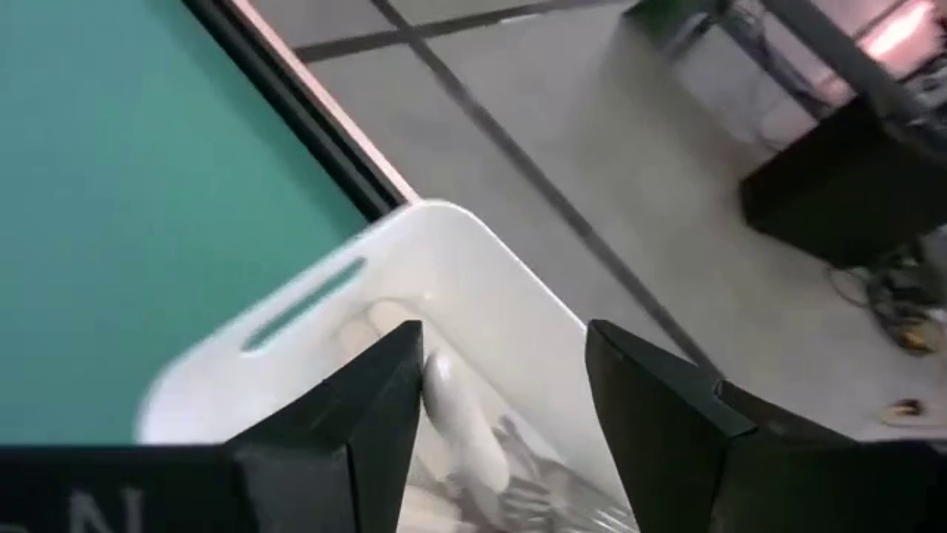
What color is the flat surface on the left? Green
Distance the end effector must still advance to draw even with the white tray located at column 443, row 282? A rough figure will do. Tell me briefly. 11 cm more.
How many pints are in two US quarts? There are four US pints in two US quarts.
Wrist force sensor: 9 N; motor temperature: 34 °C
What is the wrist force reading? 9 N
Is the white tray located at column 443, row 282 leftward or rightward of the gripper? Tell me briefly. The white tray located at column 443, row 282? left.
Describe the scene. A dark gripper is over a white plastic container that holds some white and metallic items. The container is next to a green surface with a dark edge. A grey floor, a dark boxy object and some cables are blurred in the background.
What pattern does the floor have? The floor is pale grey with dark lines dividing it into large tiles.
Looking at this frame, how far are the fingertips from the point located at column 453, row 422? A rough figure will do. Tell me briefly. 2 cm in a straight line.
